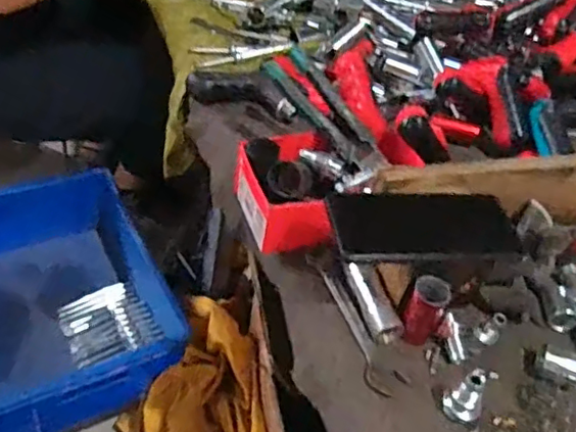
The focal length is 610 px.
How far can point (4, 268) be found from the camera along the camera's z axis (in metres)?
1.06

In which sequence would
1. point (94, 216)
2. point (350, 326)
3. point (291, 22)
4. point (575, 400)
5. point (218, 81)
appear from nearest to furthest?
point (575, 400), point (350, 326), point (218, 81), point (291, 22), point (94, 216)

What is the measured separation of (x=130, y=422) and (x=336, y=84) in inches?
25.77

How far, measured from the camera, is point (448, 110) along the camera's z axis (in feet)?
2.65

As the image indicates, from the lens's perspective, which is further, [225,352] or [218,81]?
[225,352]

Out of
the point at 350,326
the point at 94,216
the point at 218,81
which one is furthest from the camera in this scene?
the point at 94,216

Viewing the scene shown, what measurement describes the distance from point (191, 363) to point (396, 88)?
1.637ft

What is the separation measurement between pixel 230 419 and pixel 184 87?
18.84 inches

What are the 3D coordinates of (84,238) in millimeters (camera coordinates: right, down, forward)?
(-381, 42, 1140)

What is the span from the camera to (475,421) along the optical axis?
0.49m

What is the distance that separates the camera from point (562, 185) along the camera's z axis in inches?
24.70

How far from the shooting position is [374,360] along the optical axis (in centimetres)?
51.8

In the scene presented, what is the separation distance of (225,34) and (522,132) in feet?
1.44

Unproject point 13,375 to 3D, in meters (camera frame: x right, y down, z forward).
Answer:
(-0.424, 0.246, 0.946)

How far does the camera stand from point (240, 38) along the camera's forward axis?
0.88 meters

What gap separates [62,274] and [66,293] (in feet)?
0.15

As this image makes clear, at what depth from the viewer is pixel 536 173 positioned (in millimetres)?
608

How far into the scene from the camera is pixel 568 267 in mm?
628

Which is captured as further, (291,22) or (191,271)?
(191,271)

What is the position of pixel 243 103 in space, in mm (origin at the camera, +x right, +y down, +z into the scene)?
(-56, -142, 763)

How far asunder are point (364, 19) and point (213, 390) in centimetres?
58.3

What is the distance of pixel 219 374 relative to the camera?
2.996 ft

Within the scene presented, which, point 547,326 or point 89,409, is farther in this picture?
point 89,409
